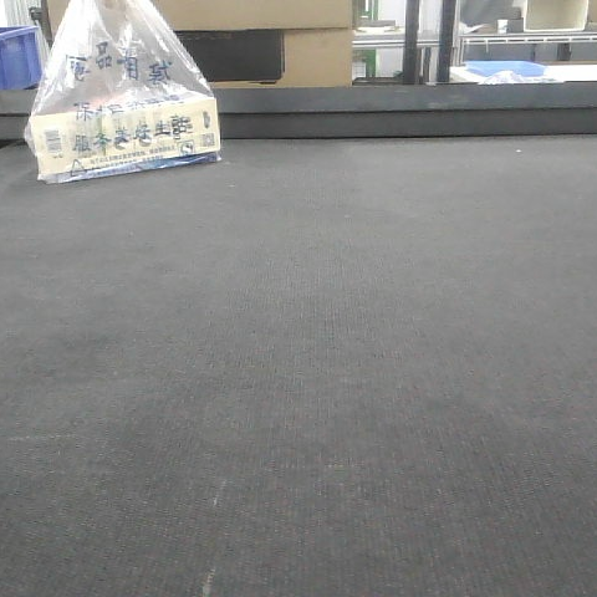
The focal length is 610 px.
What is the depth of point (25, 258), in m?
0.531
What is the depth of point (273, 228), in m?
0.600
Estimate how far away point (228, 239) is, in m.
0.567
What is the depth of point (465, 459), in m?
0.283
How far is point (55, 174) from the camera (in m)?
0.770
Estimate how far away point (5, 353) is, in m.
0.379
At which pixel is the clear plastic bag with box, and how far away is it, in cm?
(103, 106), 76.7 cm
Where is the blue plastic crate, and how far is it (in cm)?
(3, 59), 181.5 cm
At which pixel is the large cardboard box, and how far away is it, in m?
(317, 35), 0.974 m
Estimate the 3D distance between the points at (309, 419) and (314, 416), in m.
0.004
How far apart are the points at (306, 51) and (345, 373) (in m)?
0.769
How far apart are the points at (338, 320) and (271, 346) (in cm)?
5.6
